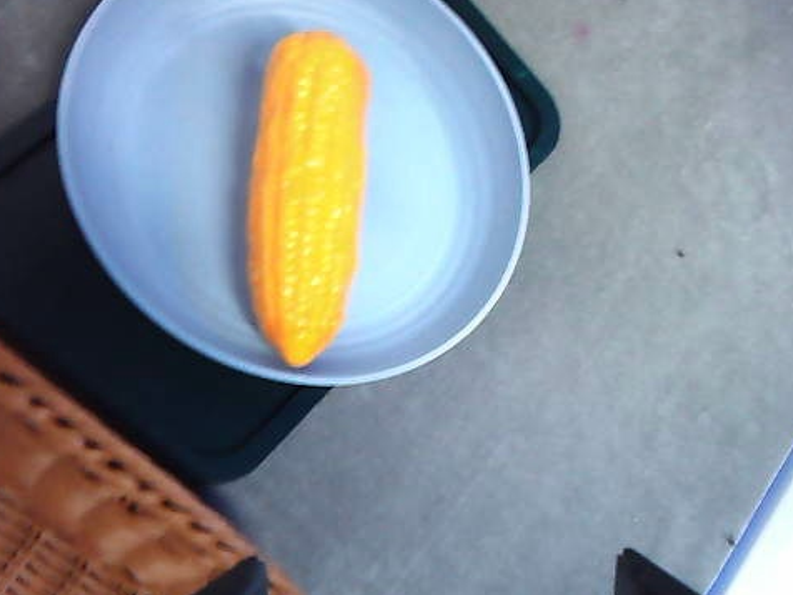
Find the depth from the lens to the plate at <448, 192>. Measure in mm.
It's roughly 374 millimetres from the lens.
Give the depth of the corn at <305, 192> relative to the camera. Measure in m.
Around 0.305 metres.
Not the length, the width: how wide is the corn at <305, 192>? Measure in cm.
Close to 4.6 centimetres.
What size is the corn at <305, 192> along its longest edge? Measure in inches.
That's around 5.7 inches.
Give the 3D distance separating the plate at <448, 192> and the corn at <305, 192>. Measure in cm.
roughly 9.2 centimetres
